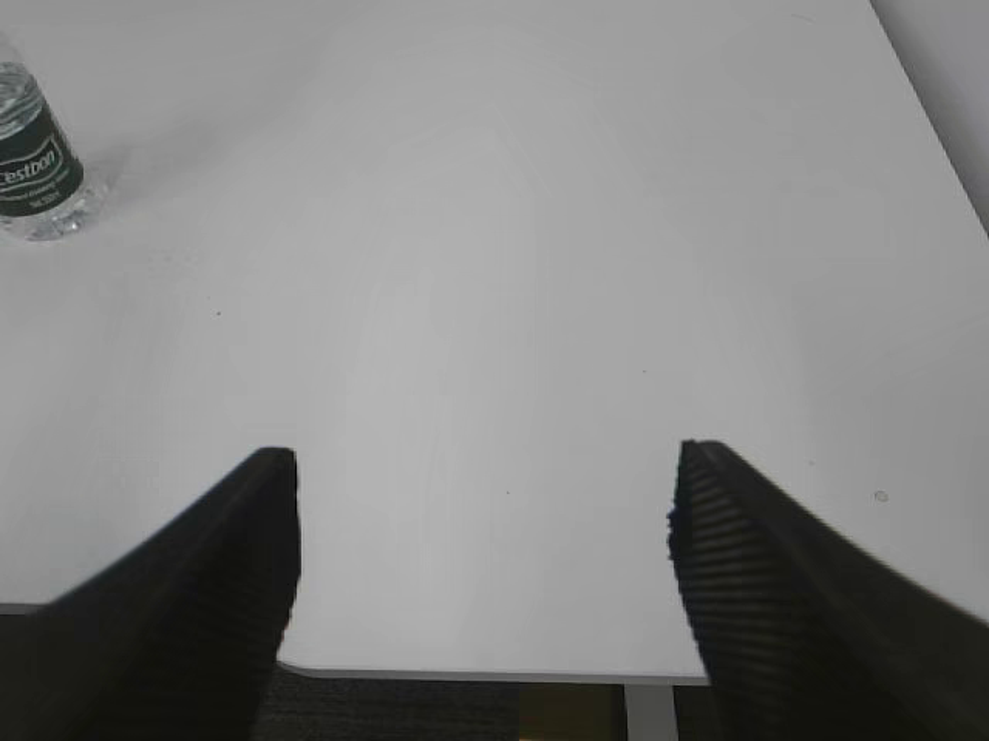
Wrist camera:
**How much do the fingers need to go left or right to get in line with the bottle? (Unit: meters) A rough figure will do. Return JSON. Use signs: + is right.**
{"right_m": -0.25}

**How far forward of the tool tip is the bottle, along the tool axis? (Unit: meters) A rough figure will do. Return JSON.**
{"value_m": 0.35}

